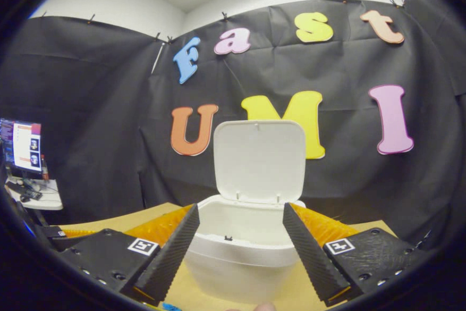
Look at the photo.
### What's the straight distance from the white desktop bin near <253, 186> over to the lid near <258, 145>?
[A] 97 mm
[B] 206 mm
A

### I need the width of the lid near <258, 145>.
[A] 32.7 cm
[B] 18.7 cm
B

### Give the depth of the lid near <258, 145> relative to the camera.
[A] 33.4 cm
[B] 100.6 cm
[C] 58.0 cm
A

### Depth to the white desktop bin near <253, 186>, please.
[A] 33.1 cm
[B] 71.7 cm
A

